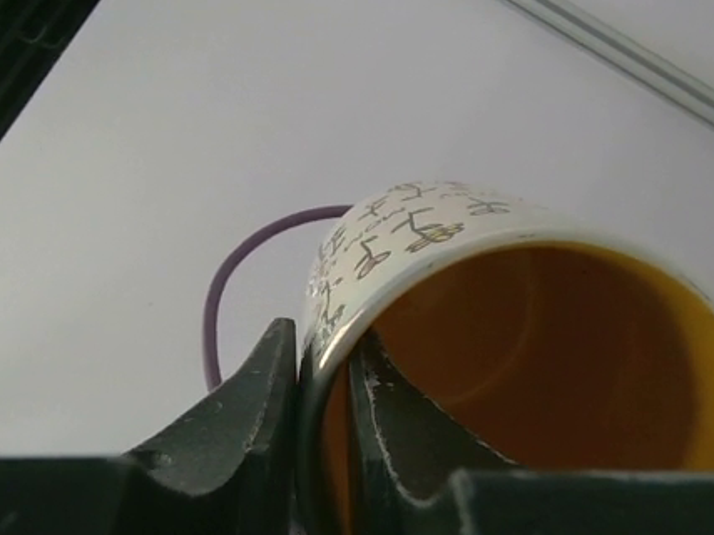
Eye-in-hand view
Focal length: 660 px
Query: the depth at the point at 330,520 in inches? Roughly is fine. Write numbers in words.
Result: Five inches.
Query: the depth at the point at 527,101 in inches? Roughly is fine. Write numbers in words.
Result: Thirty-two inches.
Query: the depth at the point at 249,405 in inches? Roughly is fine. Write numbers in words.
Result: Four inches.
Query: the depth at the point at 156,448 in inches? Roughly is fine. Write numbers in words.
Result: Three inches.
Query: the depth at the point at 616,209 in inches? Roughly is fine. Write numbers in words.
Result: Thirty-two inches.
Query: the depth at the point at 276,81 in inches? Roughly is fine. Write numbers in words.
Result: Thirty-two inches.
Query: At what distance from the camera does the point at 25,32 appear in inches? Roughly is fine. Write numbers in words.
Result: Eighty-nine inches.
